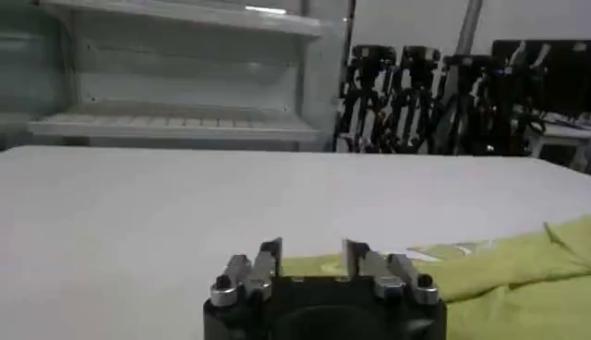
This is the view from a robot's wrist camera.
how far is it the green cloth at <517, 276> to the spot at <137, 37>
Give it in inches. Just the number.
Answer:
54.2
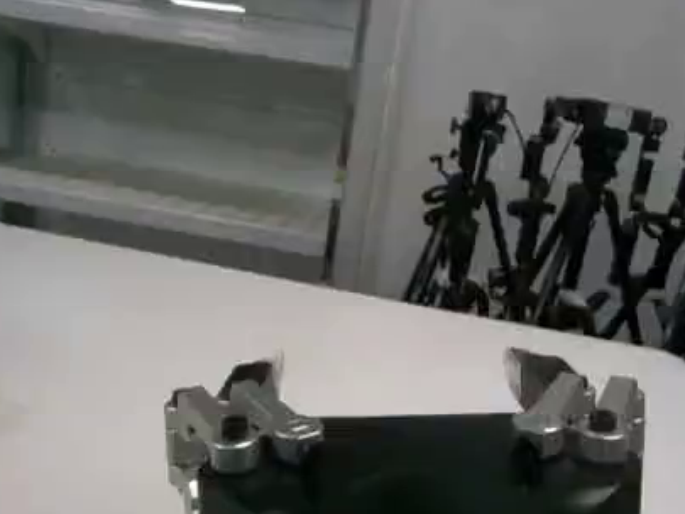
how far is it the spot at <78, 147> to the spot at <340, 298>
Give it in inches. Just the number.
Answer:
47.8
